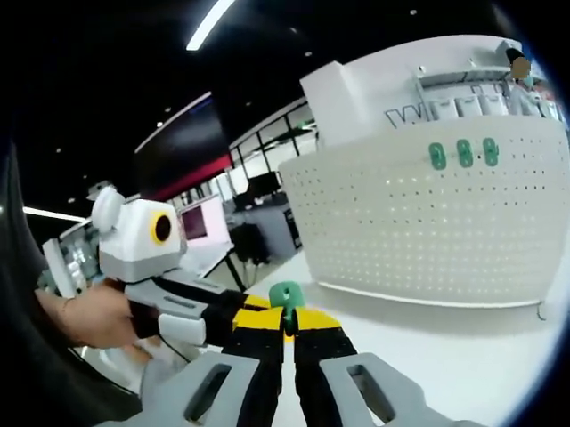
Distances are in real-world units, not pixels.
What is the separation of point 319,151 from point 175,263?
0.338m

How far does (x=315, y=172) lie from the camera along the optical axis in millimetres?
404

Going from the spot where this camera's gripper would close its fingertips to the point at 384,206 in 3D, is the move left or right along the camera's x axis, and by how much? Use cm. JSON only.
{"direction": "right", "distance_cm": 17.0}

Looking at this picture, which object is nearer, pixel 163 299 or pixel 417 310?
pixel 163 299

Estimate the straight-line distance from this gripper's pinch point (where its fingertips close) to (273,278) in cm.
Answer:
56.4

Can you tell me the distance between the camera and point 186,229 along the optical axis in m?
0.905

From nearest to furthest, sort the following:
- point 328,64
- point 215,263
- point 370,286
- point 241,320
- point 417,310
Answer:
point 241,320, point 417,310, point 370,286, point 215,263, point 328,64

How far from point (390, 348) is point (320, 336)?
32.0cm

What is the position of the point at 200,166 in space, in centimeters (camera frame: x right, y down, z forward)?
(-33.9, -20.8, 65.8)

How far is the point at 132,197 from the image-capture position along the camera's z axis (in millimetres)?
4100

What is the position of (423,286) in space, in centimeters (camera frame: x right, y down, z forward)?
(28.9, 14.3, 31.0)

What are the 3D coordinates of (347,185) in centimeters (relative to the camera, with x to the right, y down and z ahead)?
(11.9, -7.0, 36.2)

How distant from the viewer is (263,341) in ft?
0.219

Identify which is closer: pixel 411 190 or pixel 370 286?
pixel 411 190

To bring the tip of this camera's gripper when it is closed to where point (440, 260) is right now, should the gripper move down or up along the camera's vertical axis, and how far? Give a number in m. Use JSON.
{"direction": "down", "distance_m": 0.021}

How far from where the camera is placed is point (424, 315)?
0.941ft

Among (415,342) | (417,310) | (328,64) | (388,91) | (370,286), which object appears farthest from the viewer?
(328,64)

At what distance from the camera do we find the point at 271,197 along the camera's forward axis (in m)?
3.106

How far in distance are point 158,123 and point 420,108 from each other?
12.649ft

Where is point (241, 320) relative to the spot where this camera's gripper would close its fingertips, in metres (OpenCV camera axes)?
(-0.035, -0.005, -0.044)

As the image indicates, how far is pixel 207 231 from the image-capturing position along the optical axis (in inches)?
33.12

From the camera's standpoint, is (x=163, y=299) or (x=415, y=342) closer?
(x=163, y=299)

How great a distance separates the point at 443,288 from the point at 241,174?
5.774m

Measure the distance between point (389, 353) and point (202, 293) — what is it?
0.337 m

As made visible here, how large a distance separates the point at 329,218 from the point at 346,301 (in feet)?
0.723

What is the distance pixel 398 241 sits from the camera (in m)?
0.326

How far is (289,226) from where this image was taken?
8.084 feet
